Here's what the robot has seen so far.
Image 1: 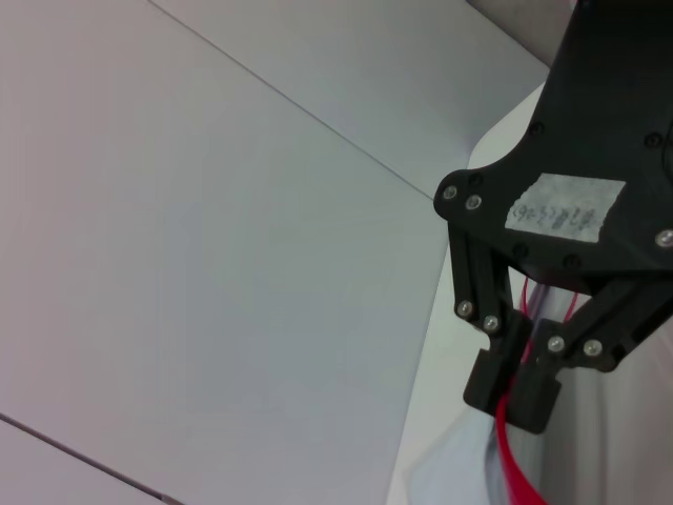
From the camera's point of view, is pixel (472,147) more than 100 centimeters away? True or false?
False
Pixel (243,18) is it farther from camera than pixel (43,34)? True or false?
True
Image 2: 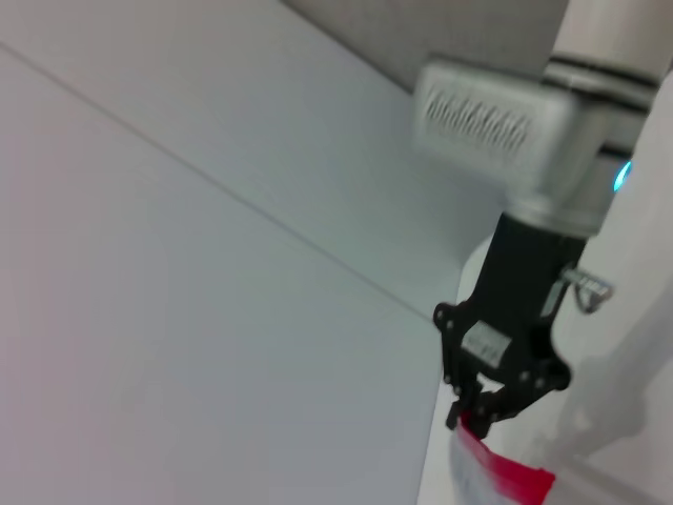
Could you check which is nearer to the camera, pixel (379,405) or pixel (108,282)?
Pixel (108,282)
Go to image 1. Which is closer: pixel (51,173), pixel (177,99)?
Pixel (51,173)
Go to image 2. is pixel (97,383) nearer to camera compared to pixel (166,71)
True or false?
True
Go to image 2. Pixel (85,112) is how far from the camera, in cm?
Roughly 66.0 centimeters
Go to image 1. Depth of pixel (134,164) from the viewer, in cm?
Roughly 55.3 centimeters
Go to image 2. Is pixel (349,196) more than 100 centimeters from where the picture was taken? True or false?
False
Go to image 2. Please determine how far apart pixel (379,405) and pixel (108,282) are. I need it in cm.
Roughly 30.1 centimeters
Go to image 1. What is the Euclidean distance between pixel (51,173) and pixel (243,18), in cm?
Roughly 27.8 centimeters
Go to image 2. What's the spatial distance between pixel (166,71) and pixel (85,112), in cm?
Roughly 11.1 centimeters
